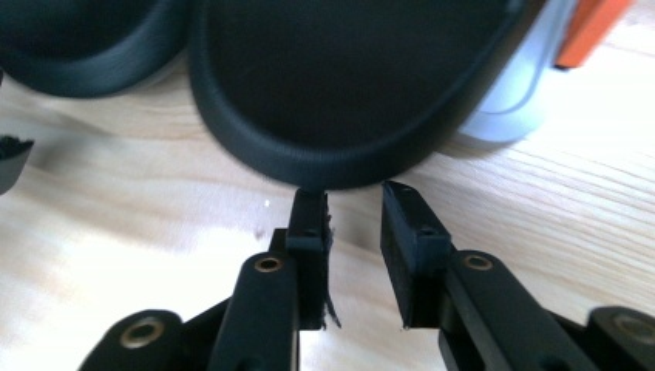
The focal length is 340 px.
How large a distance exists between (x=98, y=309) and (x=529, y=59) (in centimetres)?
18.8

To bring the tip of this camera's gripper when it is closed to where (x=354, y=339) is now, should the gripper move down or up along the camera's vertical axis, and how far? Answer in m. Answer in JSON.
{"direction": "down", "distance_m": 0.048}

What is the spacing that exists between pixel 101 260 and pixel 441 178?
140 mm

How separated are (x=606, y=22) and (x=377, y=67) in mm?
67

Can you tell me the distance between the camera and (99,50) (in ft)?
0.345

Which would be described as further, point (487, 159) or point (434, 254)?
point (487, 159)

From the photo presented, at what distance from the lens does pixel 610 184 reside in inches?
4.52

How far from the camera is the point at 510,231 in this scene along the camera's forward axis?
4.65 inches

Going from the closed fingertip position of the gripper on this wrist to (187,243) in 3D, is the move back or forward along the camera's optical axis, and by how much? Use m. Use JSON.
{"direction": "forward", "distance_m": 0.021}

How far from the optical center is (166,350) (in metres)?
0.051

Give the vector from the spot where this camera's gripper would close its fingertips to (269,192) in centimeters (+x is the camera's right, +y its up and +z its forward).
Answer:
(-3.1, 0.6, 1.7)

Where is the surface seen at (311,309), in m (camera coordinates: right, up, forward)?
(-0.003, -0.027, 0.074)

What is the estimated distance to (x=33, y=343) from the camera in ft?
0.457

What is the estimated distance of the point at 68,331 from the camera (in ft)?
0.451

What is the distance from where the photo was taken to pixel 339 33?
112 millimetres

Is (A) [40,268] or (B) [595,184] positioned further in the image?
(A) [40,268]

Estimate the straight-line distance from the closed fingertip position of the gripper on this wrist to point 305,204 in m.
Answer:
0.032

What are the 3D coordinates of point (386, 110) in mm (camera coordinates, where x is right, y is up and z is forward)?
(19, 23, 103)

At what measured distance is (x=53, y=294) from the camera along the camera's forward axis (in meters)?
0.139

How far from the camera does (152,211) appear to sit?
0.445 feet

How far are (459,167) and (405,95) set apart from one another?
1.44 inches

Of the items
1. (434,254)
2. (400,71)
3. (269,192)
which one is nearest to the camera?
(434,254)

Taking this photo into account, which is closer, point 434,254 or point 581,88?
point 434,254

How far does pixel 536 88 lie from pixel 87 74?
146mm

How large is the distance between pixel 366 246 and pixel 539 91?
78mm

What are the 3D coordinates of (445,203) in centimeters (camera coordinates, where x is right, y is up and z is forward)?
(4.3, -0.6, 12.1)

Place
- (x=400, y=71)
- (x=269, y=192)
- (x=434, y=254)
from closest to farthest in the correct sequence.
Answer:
(x=434, y=254) < (x=400, y=71) < (x=269, y=192)
